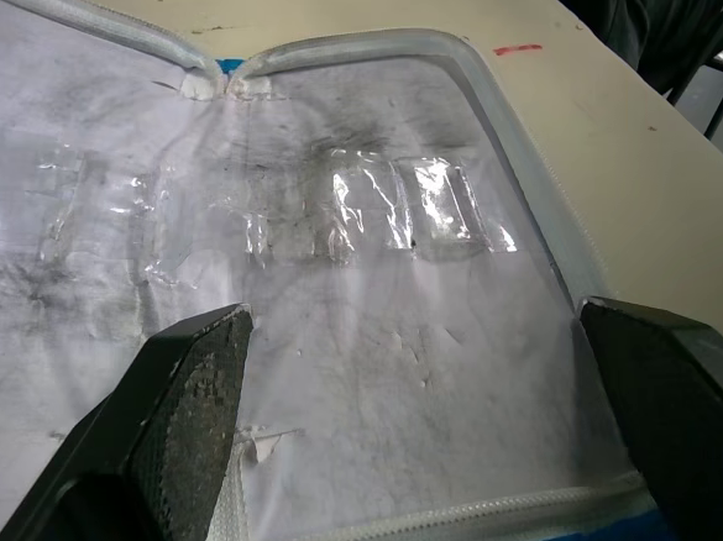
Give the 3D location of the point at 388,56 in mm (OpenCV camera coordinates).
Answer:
(9, -69, 158)

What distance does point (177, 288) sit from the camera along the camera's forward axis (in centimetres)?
10.7

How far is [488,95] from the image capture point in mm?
140

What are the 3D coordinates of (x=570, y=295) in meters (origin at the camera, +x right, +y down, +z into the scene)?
(0.044, 0.005, 0.101)

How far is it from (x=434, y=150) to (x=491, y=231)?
33 millimetres

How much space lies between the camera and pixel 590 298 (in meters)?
0.092

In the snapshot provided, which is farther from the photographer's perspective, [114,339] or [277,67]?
[277,67]

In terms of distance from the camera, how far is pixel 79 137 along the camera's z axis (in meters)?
0.126

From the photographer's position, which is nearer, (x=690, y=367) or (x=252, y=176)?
(x=690, y=367)

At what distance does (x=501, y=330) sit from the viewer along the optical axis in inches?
4.03

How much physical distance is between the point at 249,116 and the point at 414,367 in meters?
0.091

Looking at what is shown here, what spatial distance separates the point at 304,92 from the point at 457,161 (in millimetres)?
56

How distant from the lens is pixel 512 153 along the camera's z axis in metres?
0.122

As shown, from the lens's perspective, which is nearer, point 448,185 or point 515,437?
point 515,437

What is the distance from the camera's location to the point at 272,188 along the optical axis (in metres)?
0.126

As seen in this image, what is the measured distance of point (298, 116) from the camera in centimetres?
14.6

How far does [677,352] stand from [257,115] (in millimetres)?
123

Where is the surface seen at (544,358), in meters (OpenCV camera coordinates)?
(0.036, 0.017, 0.096)

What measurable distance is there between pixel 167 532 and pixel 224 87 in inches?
5.17

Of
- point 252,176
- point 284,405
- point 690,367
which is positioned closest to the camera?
point 690,367

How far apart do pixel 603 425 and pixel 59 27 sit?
177 mm

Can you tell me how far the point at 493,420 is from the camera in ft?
0.299

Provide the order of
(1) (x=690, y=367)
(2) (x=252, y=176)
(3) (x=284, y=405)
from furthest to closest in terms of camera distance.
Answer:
(2) (x=252, y=176), (3) (x=284, y=405), (1) (x=690, y=367)
